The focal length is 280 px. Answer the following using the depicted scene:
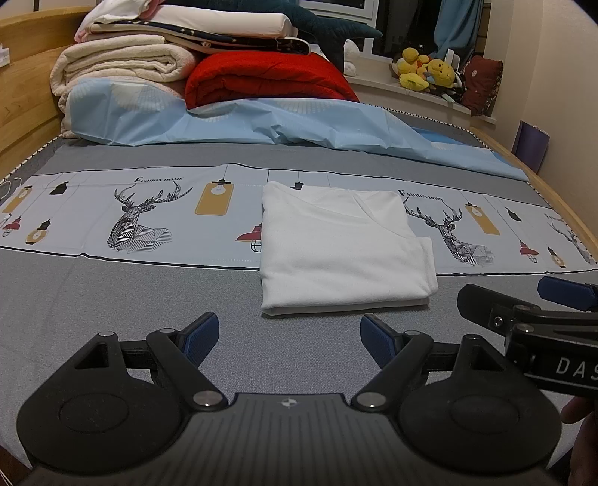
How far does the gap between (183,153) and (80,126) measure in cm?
44.9

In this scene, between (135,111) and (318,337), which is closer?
(318,337)

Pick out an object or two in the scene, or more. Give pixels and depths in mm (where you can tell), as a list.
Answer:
- white shirt (344, 247): 375 mm
- grey bedspread (112, 299): 321 mm
- printed deer band (142, 221)

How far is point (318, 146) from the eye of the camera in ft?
2.479

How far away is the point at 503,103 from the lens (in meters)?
1.062

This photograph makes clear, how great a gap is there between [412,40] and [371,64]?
454 mm

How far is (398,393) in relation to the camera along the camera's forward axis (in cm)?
6.1

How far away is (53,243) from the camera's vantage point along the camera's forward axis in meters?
0.381

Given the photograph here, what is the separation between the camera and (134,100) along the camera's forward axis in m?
0.661

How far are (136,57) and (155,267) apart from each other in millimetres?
801

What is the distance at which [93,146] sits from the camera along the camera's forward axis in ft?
2.336

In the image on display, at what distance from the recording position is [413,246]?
1.230 ft

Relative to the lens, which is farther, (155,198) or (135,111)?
(135,111)

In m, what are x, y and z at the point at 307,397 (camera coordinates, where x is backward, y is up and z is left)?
(-0.061, -0.036, -0.004)

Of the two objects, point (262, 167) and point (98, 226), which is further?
point (262, 167)

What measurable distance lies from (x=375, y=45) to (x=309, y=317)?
225.3cm

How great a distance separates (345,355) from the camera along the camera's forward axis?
0.298 metres

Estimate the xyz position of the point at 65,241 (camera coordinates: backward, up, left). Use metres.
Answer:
(-0.389, 0.015, 0.418)
